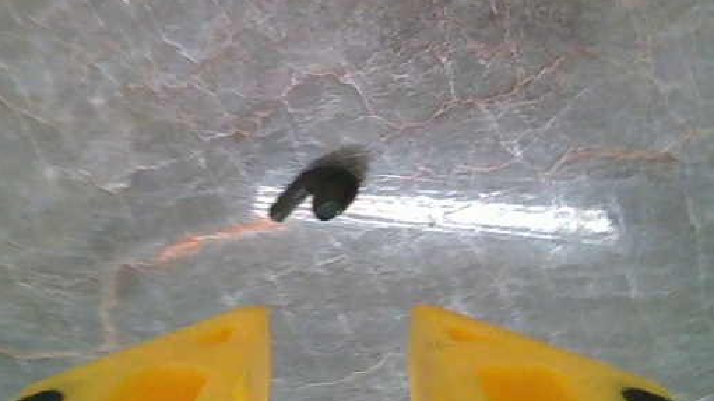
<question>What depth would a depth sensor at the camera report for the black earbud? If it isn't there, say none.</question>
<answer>0.157 meters</answer>
